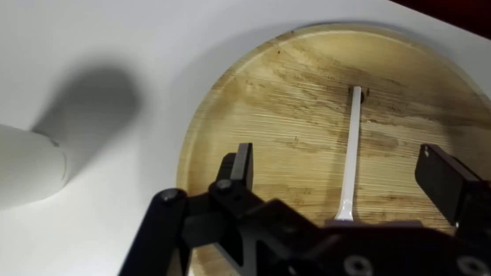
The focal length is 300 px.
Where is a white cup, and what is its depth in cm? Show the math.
Position in the image: (27, 165)
Edges: (32, 132), (32, 202)
Span in pixels = 202 - 132 = 70 px
Real span ~ 5.3 cm
Distance from the camera = focal length * real span / span in pixels = 300 * 5.3 / 70 = 22.7 cm
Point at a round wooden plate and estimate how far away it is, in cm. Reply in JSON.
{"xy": [283, 112], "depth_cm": 26.0}
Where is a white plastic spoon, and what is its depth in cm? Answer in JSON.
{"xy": [352, 148], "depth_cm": 25.5}
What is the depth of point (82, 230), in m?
0.249
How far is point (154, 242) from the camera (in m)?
0.084
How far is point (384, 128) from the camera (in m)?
0.258
